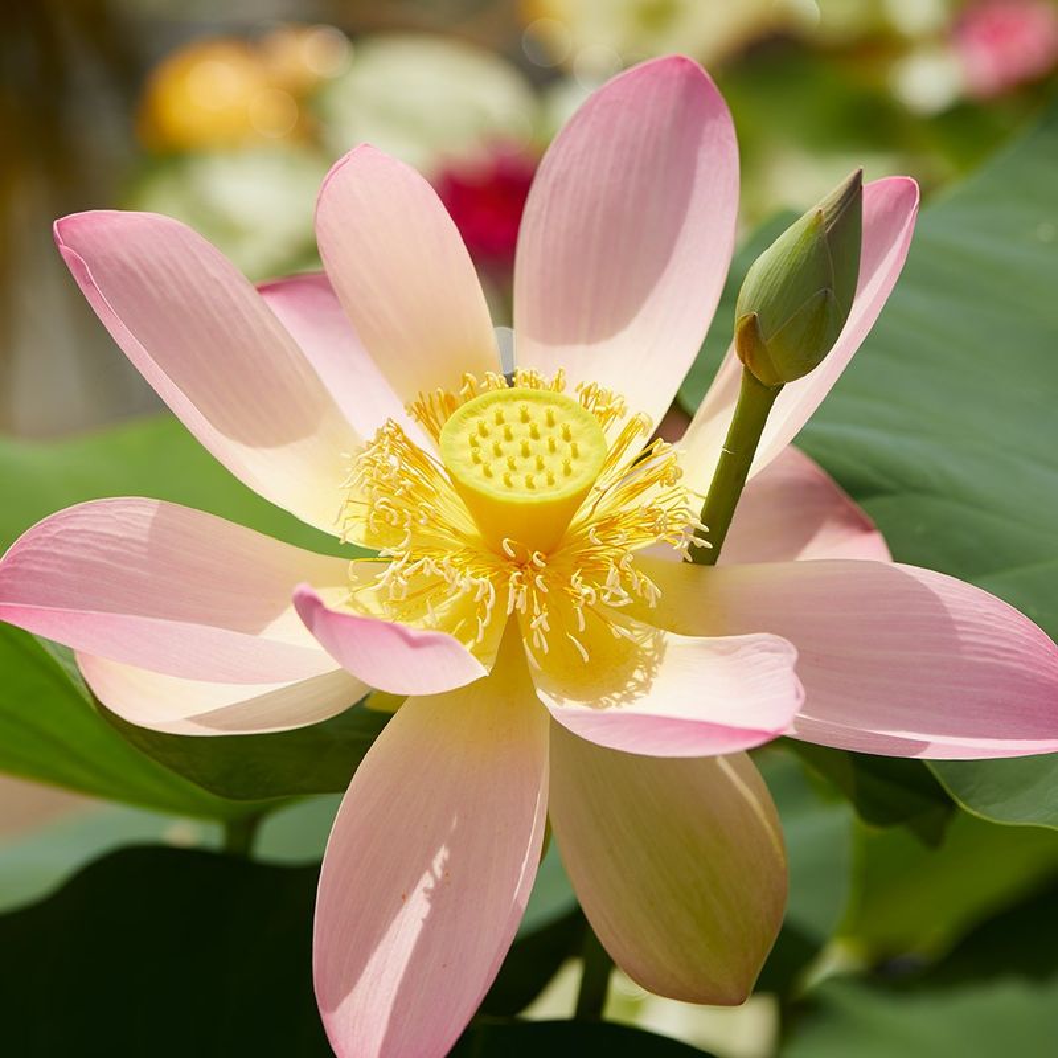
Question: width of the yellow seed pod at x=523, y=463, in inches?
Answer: 1.1 inches

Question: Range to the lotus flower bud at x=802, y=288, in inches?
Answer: 12.9 inches

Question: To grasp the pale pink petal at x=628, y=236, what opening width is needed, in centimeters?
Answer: 4.0 centimeters

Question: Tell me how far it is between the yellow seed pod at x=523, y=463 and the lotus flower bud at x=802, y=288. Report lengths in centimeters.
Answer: 7.1 centimeters

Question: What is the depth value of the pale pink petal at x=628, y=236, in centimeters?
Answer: 39.0 centimeters

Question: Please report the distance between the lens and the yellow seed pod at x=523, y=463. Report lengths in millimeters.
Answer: 376 millimeters

